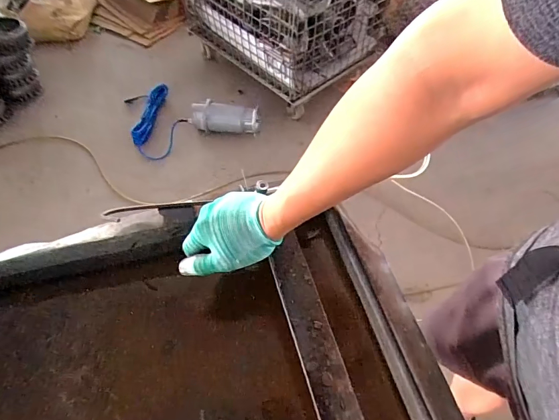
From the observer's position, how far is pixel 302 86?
68.51 inches

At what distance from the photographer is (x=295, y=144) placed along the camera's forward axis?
1.743 m

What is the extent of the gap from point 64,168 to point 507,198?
1903 mm

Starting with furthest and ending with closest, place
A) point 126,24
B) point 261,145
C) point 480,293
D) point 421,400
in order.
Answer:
point 126,24
point 261,145
point 480,293
point 421,400

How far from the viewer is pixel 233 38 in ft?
5.987

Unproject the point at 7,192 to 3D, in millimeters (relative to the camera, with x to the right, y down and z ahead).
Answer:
(-1073, -70, 1480)

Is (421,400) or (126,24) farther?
(126,24)

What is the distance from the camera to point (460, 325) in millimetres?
548

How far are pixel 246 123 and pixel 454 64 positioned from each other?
1559 millimetres

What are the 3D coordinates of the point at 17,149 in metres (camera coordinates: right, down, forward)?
(-1.148, -0.262, 1.644)

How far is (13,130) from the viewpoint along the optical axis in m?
1.815

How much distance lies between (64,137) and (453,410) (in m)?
1.940

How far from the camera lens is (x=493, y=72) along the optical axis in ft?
0.813

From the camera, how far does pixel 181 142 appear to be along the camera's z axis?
1728 millimetres

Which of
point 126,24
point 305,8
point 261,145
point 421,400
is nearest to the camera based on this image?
point 421,400

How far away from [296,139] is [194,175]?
1.632 feet

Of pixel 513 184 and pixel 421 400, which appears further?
pixel 513 184

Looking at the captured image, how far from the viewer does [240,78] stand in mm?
1931

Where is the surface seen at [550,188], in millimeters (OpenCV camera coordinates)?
(1139, -89, 1578)

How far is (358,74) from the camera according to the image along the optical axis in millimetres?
1969

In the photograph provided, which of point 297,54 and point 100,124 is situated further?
point 100,124

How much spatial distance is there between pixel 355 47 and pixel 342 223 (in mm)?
1576

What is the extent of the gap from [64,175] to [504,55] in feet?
5.607
